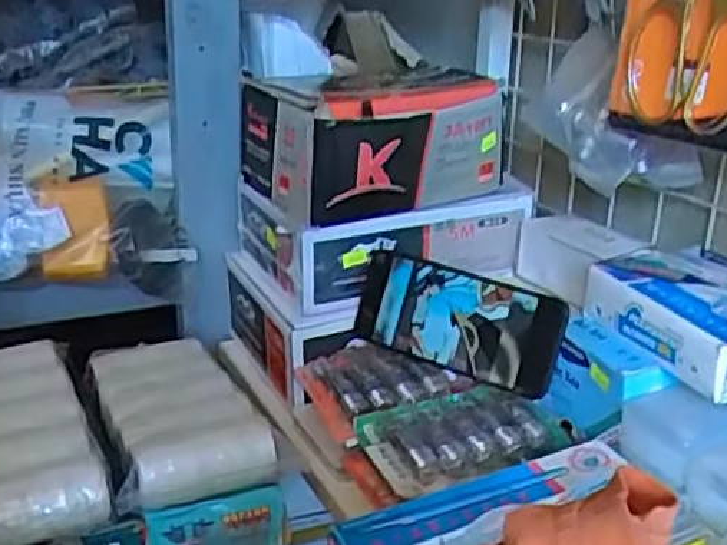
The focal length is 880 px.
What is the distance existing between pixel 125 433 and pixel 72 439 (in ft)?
0.135

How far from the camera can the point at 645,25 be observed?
61.0 centimetres

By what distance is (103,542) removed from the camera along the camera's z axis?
1.757 feet

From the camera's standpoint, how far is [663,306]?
58.4cm

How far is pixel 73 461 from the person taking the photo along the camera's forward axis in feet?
1.769

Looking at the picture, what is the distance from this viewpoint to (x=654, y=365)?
0.590 metres

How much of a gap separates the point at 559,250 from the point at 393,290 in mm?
155

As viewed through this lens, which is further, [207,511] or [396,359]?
[396,359]

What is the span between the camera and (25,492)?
505 mm

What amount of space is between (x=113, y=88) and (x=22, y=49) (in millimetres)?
112

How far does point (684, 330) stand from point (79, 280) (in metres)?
0.515

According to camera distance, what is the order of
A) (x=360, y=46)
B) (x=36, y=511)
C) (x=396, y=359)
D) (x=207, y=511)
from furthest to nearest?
1. (x=360, y=46)
2. (x=396, y=359)
3. (x=207, y=511)
4. (x=36, y=511)

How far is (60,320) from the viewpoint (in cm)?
82.0

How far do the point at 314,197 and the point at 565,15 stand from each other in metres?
0.291

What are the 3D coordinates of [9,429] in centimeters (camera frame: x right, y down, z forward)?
(-23.1, 10.2, 57.1)

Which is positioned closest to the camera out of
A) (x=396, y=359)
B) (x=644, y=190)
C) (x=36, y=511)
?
(x=36, y=511)

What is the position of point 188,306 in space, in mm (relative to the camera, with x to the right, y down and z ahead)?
(-171, 33, 859)

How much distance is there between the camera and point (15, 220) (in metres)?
0.748

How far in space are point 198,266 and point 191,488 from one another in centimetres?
30.4

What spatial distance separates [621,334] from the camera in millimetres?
614

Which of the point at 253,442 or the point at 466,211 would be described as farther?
the point at 466,211

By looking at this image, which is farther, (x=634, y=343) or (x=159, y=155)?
(x=159, y=155)

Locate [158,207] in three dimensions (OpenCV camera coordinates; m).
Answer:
(-0.195, -0.062, 0.835)
